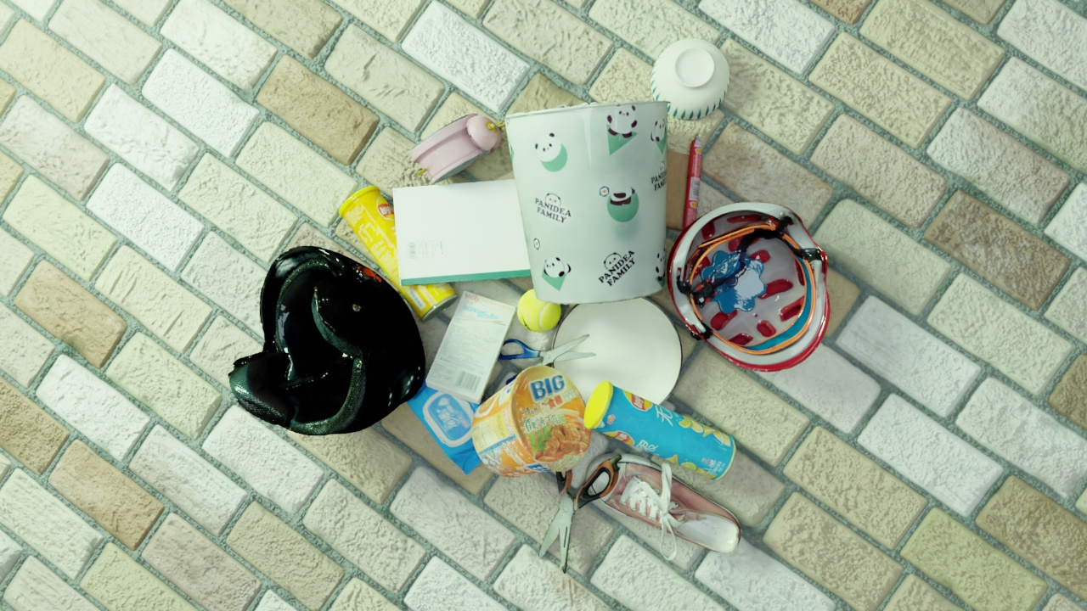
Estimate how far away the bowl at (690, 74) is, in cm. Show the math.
Endpoints: (690, 38), (690, 120)
Physical size ≈ 12.0 cm
Apparent size = 120 - 38 = 82 px
Focal length ≈ 780 px
Distance = focal length · physical size / apparent size = 780 · 12.0 / 82 = 114.1 cm
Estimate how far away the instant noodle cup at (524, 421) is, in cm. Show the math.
Endpoints: (471, 432), (591, 433)
Physical size ≈ 17.0 cm
Apparent size = √((591 - 471)² + (433 - 432)²) = 120 px
Distance = focal length · physical size / apparent size = 780 · 17.0 / 120 = 110.5 cm
